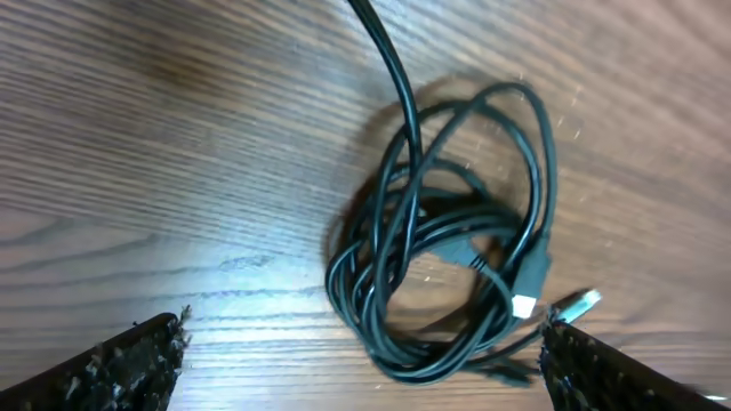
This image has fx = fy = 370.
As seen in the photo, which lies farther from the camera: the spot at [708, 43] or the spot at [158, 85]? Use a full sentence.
Comparing the spot at [708, 43] with the spot at [158, 85], the object at greater depth is the spot at [708, 43].
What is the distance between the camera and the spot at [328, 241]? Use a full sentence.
In this image, the depth of the spot at [328, 241] is roughly 17.4 cm.
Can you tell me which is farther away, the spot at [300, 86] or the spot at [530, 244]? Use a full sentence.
Depth comparison of the spot at [300, 86] and the spot at [530, 244]: the farther is the spot at [530, 244].
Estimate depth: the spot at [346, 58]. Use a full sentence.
The range from the camera to the spot at [346, 58] is 14.0 cm.
